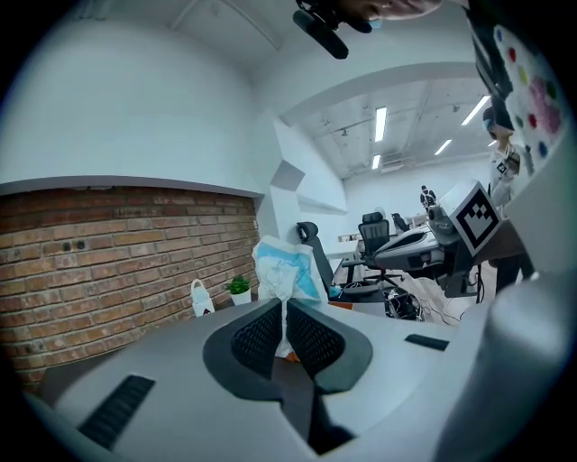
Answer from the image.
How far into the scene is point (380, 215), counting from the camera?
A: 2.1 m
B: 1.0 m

A: 2.1 m

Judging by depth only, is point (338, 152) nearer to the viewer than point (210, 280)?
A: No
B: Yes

A: No

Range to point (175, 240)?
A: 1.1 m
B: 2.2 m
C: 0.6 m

C: 0.6 m

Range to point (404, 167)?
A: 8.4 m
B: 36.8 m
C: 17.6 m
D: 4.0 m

D: 4.0 m

